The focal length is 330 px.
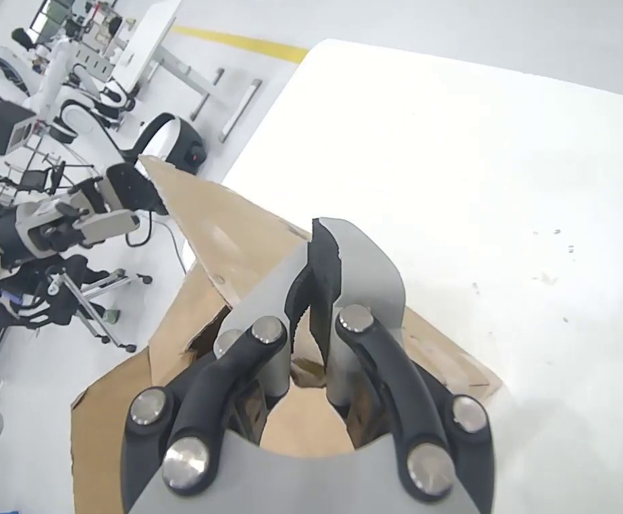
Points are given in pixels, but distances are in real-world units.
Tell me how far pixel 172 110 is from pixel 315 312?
138.49 inches

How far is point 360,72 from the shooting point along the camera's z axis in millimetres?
553

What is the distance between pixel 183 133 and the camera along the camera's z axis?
211.5 cm

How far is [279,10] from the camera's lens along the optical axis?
2.240 m

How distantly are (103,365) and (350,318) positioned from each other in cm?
287.2

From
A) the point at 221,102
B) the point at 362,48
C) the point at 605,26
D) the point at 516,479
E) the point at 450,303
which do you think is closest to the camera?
the point at 516,479

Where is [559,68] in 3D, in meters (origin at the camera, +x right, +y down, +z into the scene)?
(0.752, -0.572, 0.914)

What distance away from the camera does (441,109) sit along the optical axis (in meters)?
0.423

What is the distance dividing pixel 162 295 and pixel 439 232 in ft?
6.999

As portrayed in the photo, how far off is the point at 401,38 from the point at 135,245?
2.411 m

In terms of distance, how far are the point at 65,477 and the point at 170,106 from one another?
3225 millimetres

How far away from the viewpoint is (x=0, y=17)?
422.4 centimetres

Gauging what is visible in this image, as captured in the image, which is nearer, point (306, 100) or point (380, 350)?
point (380, 350)

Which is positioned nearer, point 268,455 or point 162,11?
point 268,455

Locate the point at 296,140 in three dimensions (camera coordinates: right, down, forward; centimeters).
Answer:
(-3.7, -22.3, 61.9)

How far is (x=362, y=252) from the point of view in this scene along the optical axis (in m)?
0.102

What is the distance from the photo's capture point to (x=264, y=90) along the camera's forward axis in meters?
2.025

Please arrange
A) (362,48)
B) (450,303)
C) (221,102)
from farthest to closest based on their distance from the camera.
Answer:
(221,102)
(362,48)
(450,303)

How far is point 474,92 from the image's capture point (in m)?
0.396

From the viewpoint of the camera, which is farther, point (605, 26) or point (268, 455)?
point (605, 26)

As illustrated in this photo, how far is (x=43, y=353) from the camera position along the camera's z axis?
336.2 cm

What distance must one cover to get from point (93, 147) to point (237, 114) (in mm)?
936

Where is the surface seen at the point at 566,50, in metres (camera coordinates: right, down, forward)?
(0.780, -0.630, 0.912)
